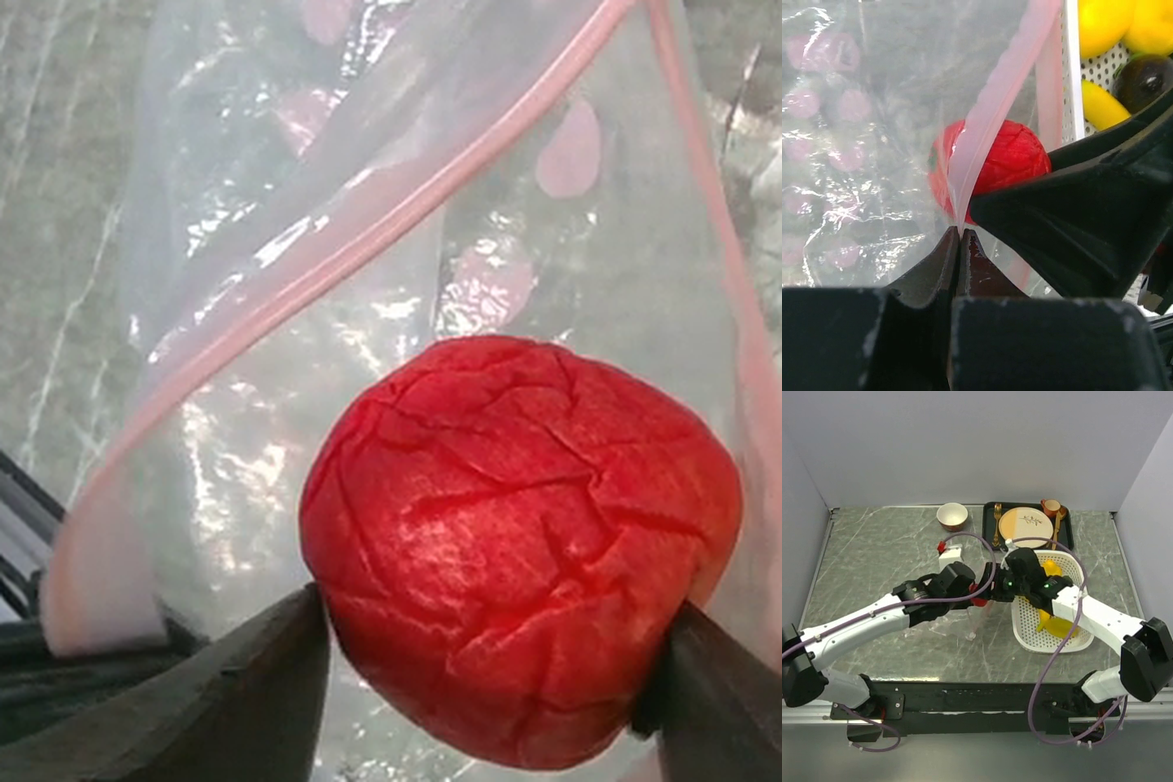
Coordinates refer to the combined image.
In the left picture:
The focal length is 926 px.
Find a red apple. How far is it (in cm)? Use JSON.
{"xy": [520, 548], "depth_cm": 12.1}
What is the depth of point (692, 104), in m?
0.266
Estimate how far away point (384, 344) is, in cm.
35.3
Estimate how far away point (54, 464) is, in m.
0.543
